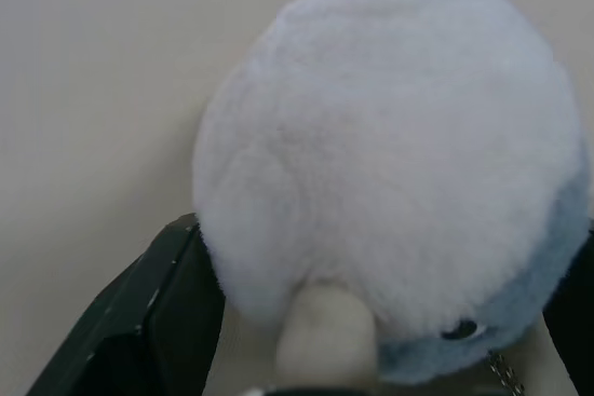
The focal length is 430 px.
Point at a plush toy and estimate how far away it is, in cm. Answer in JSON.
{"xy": [401, 151], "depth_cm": 6.3}
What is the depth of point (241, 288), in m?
0.069
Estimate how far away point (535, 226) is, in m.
0.065
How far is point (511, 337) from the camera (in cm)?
7.4
